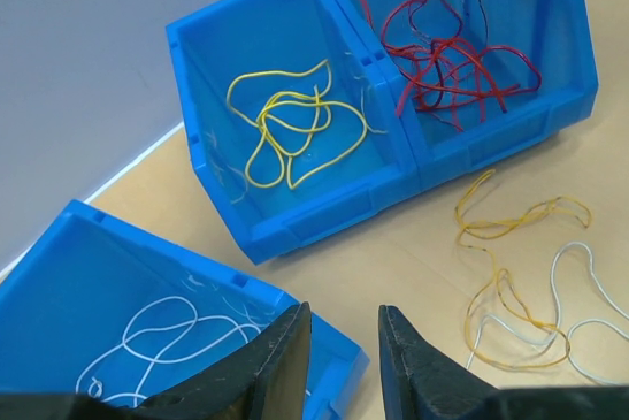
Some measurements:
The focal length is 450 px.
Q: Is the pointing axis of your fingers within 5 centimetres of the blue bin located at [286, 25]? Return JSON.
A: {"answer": false}
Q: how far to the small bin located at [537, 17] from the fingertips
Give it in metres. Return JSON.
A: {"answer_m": 0.329}
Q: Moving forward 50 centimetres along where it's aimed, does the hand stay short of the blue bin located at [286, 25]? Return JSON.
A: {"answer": false}
